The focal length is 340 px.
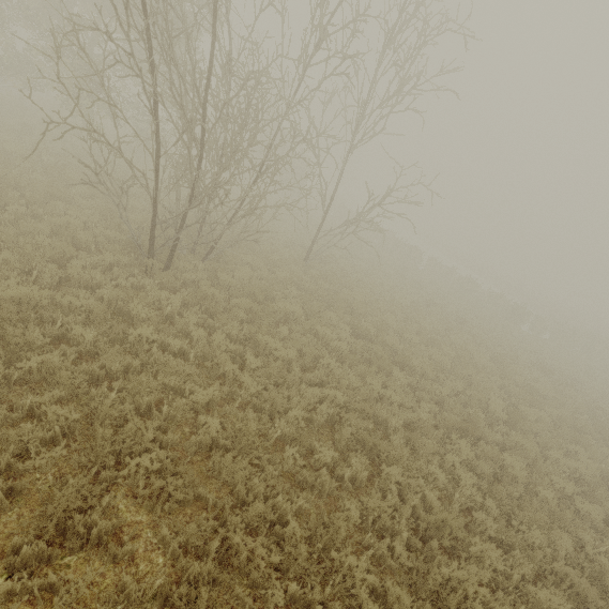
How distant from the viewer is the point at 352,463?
6.32 m

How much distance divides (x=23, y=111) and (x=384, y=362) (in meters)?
21.9

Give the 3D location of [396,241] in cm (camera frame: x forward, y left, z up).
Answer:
(3165, -852, 585)

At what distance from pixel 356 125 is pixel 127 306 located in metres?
11.3

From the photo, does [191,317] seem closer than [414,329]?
Yes

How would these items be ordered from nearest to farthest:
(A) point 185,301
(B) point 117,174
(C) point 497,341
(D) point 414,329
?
1. (A) point 185,301
2. (D) point 414,329
3. (B) point 117,174
4. (C) point 497,341

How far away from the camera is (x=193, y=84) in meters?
7.92

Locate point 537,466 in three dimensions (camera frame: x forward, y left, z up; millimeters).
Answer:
(8879, -6075, -4203)

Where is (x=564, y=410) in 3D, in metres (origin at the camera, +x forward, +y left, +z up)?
(13.39, -10.21, -4.15)

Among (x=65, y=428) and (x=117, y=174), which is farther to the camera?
(x=117, y=174)

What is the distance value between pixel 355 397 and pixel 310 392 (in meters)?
1.22

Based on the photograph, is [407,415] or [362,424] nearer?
[362,424]

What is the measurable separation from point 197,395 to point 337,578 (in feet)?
11.2

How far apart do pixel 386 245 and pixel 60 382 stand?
29.8 meters

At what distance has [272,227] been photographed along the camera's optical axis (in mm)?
19264

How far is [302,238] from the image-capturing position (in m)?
20.2

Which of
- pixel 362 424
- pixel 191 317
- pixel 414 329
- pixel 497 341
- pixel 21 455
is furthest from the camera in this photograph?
pixel 497 341

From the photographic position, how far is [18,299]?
6.27m

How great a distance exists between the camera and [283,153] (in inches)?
1239

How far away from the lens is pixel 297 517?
5262 mm

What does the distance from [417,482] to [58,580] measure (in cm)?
556

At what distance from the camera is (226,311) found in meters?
9.67

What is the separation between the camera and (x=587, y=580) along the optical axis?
19.2ft
